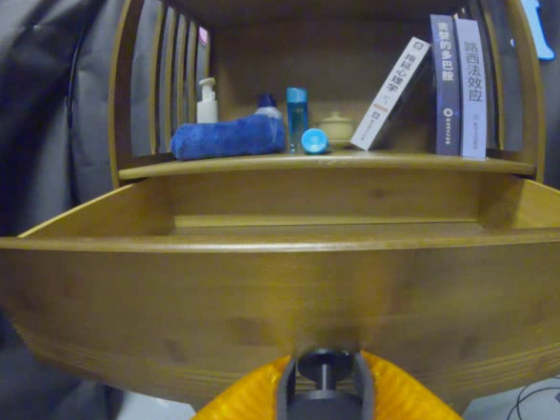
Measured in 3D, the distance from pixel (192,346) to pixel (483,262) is 14 centimeters.
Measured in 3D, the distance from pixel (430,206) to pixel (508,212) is 12 centimeters.
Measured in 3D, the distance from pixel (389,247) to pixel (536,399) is 48 centimeters.
